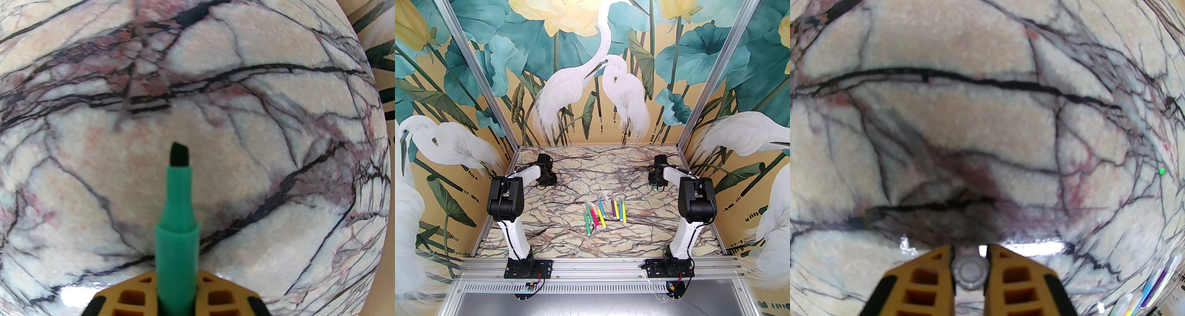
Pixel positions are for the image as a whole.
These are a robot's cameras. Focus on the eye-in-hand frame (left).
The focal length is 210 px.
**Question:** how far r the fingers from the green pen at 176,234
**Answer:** 4.3 cm

